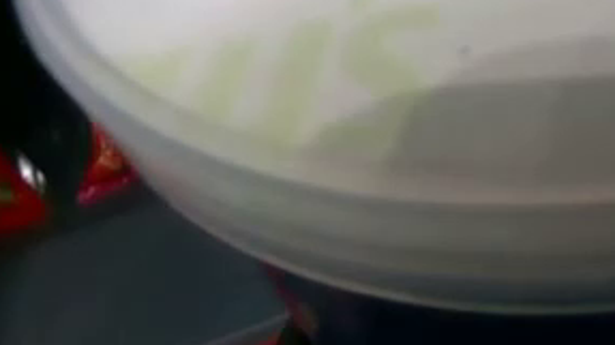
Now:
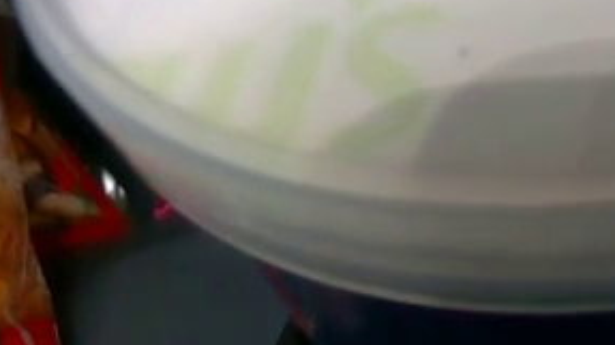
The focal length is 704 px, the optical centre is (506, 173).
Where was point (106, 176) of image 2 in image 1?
[22, 160]
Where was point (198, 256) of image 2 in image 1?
[123, 239]
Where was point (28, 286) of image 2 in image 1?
out of view
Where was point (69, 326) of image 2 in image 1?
out of view
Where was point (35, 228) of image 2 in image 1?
out of view
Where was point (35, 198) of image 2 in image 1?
out of view
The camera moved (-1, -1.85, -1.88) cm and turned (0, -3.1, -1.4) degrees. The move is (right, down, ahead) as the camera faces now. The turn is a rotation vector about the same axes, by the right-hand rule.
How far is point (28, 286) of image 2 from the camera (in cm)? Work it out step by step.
In image 1: out of view, so can't triangulate
Depth ≈ 40.6 cm
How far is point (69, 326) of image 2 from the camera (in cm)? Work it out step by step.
In image 1: out of view, so can't triangulate
Depth ≈ 42.7 cm
